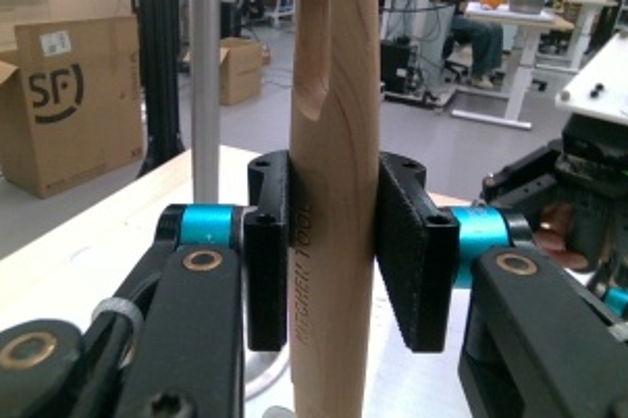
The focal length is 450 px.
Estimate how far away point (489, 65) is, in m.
3.81
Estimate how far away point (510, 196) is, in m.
0.30
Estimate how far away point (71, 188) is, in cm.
186.8
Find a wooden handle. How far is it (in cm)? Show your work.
Pixel: (333, 127)
Edges: (298, 183), (377, 183)
Apparent size = 377 − 298 = 79 px
Real size ≈ 1.6 cm
Depth = focal length × real size ÷ apparent size = 450 × 1.6 ÷ 79 = 9.1 cm
